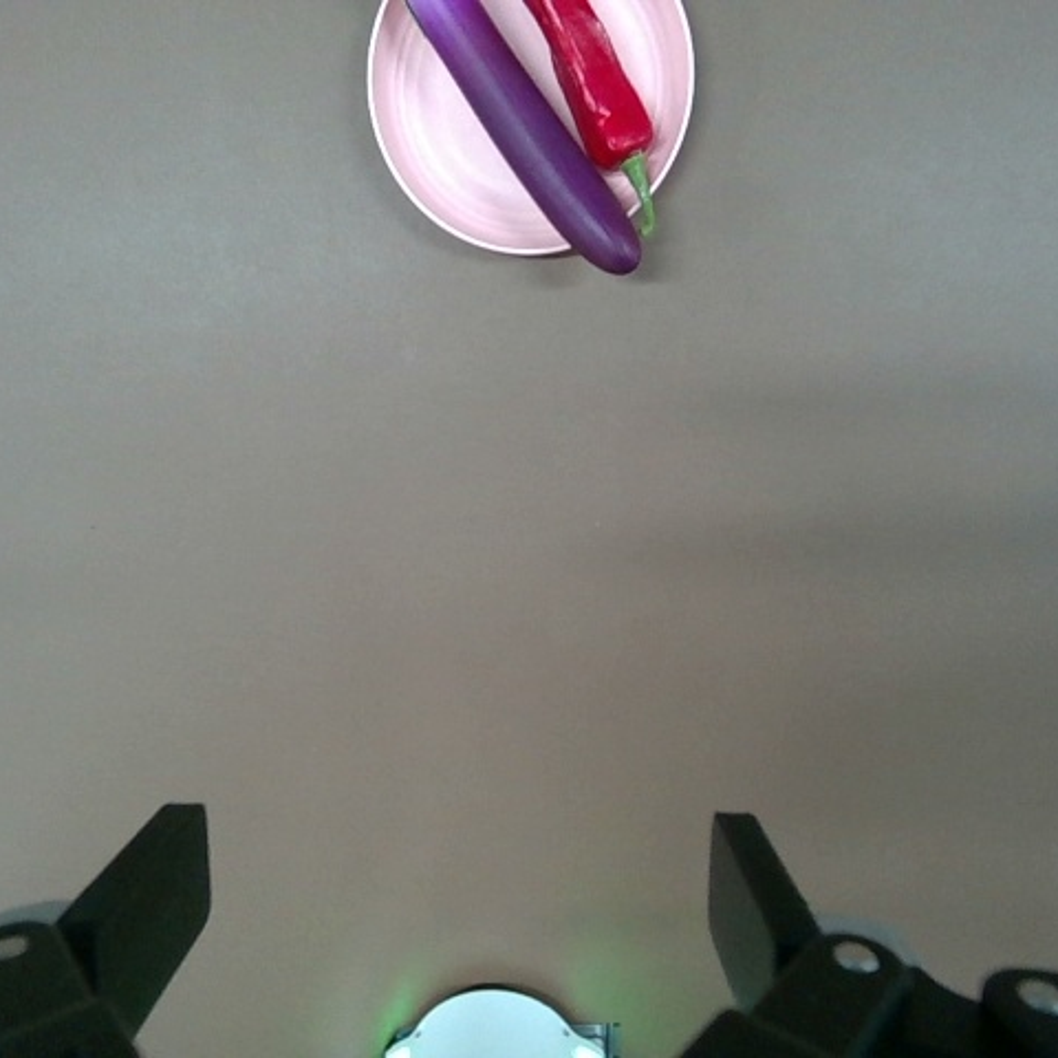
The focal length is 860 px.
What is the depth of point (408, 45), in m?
0.521
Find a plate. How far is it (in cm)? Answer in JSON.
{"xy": [450, 170], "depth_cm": 54.5}
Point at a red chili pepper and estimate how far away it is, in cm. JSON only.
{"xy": [611, 120], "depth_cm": 50.5}
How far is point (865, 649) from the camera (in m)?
0.634
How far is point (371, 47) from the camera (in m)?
0.506
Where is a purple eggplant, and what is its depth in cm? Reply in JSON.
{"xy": [503, 98], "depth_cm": 48.9}
